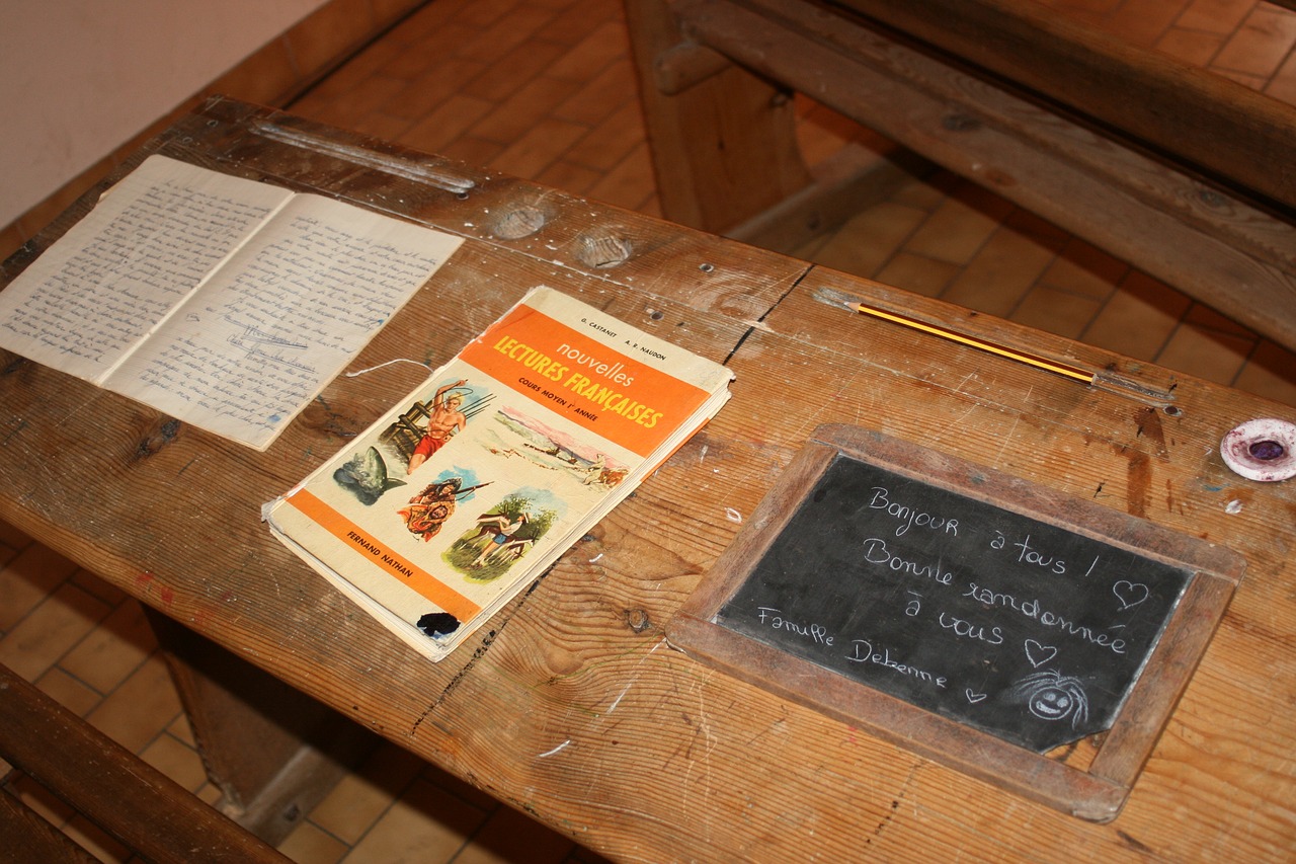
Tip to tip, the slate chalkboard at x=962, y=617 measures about 0.226 m.
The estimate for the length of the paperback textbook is 0.220 m.
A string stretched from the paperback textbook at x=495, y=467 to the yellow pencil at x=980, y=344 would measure 0.265 m.
